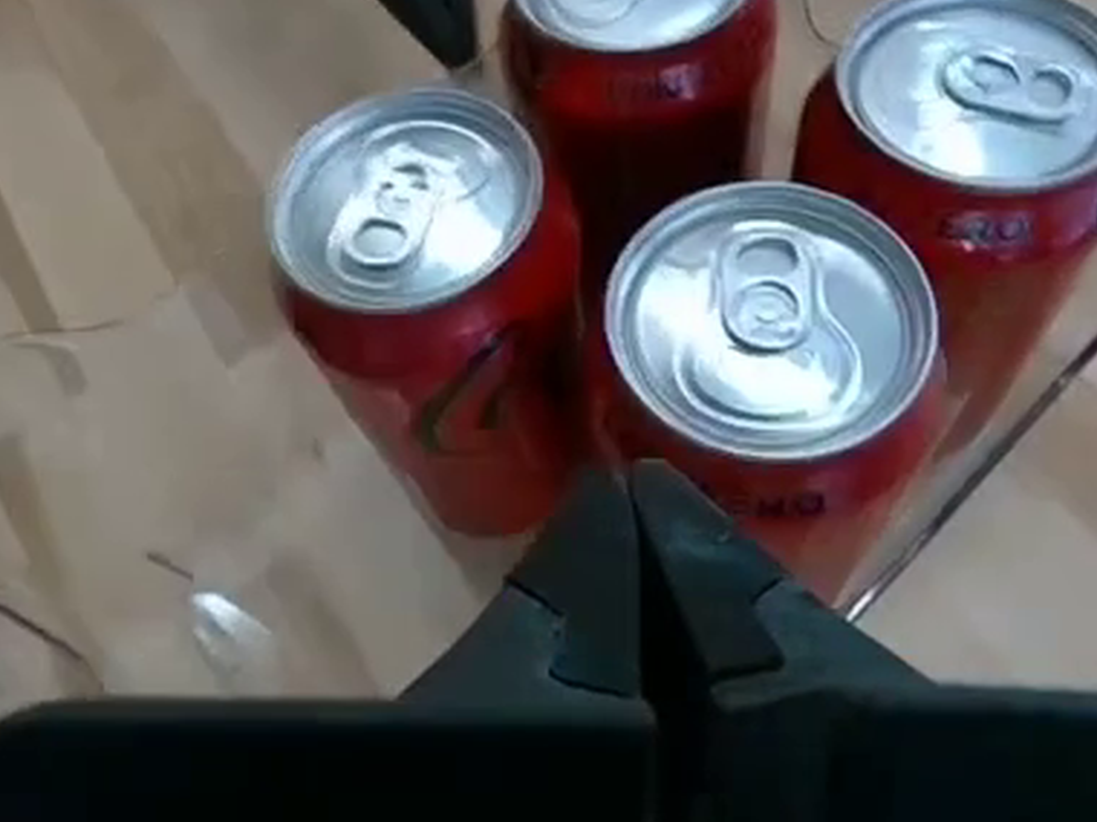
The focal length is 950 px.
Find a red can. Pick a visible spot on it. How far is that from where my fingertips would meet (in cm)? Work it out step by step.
Where the fingertips would meet: at (606, 505), depth ≈ 10.9 cm
Red can: at (422, 214), depth ≈ 17.9 cm
Ahead = object depth − fingertip depth = 17.9 − 10.9 = 7.0 cm
Right of the fingertips ≈ -2.8 cm
Down from the fingertips ≈ -4.3 cm
Distance = √(ahead² + right² + down²) = √(7.0² + (-2.8)² + (-4.3)²) = 8.7 cm
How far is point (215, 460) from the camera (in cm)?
30.7
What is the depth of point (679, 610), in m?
0.07
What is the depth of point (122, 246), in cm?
36.2
